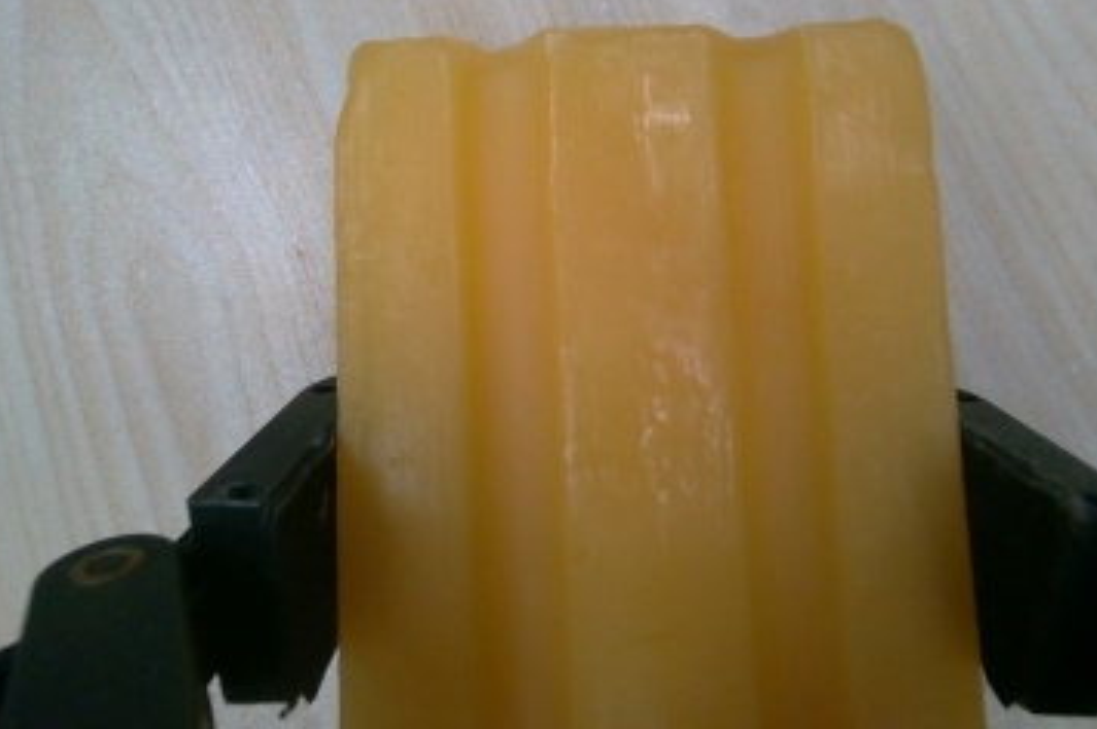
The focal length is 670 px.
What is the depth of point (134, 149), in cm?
11.1
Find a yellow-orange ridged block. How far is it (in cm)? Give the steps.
Position in the image: (653, 390)
Endpoints: (342, 383), (951, 374)
Apparent size = sqrt((951 - 342)^2 + (383 - 374)^2) = 609 px
True size ≈ 6.3 cm
Distance from the camera = focal length * true size / apparent size = 670 * 6.3 / 609 = 6.9 cm
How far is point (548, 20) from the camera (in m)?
0.112
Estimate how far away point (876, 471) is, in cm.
6.8
